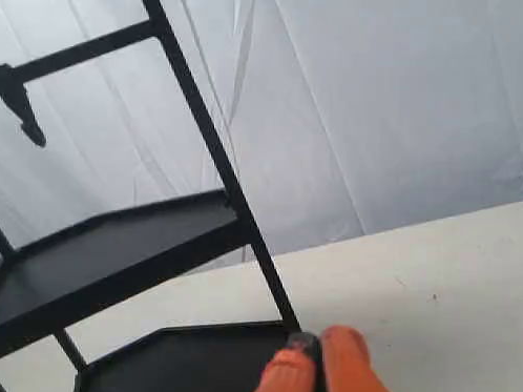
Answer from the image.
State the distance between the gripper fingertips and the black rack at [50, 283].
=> 0.361 m
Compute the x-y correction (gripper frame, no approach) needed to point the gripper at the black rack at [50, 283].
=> left: 0.211 m, then down: 0.110 m
